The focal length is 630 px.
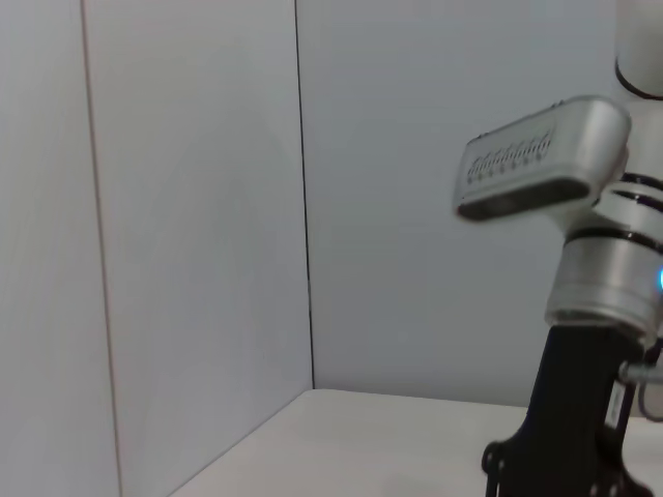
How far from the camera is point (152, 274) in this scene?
55.0cm

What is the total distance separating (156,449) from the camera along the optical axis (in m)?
0.56

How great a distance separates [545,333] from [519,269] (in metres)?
0.09

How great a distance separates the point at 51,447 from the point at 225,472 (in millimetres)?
219

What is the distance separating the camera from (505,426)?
28.53 inches

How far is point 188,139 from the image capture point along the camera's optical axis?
60.3 centimetres

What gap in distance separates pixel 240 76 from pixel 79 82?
25.7 cm

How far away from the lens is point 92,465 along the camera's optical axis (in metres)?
0.48

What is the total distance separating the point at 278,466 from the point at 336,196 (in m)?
0.36

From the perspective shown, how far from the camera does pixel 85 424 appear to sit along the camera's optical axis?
1.567 ft

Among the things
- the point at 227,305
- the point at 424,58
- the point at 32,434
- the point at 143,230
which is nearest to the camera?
the point at 32,434

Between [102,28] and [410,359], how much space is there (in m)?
0.55

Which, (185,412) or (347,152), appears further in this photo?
(347,152)

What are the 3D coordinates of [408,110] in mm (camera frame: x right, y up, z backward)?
(108, 182, -812)

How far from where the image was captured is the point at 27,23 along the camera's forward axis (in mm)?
425

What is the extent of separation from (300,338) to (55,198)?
1.486 feet

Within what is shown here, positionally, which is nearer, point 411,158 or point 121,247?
point 121,247

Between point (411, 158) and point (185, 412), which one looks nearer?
point (185, 412)

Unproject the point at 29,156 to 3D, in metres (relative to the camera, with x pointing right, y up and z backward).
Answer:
(-0.197, 0.063, -0.426)

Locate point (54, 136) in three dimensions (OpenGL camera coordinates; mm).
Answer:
(-189, 81, -446)

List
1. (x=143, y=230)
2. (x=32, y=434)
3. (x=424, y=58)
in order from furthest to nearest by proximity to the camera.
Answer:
(x=424, y=58), (x=143, y=230), (x=32, y=434)

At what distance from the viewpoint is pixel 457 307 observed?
0.81 meters

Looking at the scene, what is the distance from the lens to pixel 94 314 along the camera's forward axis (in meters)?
0.48
